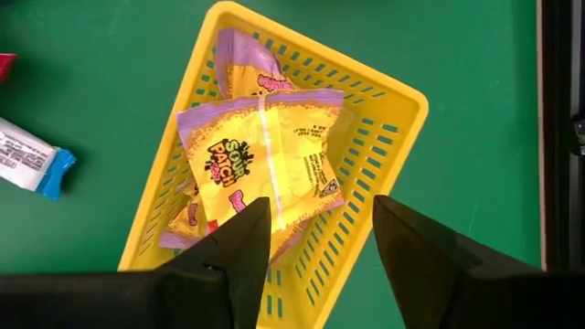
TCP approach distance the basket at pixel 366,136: 9cm
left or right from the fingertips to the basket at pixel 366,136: right
